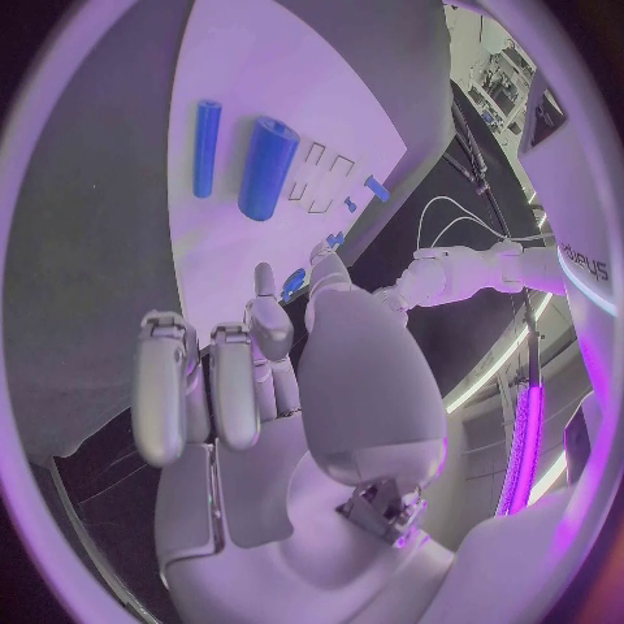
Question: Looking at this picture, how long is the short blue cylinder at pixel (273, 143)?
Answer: 6 centimeters, roughly.

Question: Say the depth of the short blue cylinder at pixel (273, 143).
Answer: I'd say 9 centimeters.

